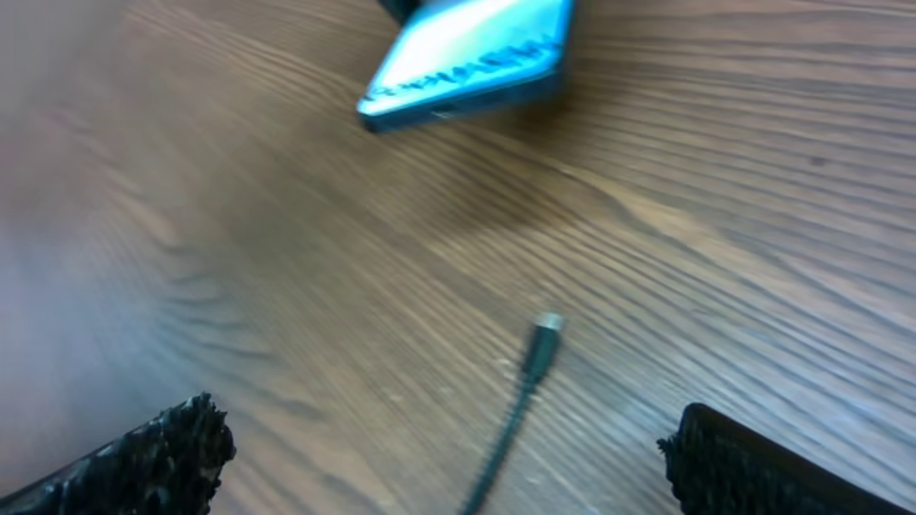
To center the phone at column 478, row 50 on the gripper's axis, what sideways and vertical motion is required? Right: 0.8 centimeters and up: 6.9 centimeters.
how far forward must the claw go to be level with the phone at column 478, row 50 9.9 centimeters.
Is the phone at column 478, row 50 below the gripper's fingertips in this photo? No.
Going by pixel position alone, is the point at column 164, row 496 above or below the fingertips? Below.
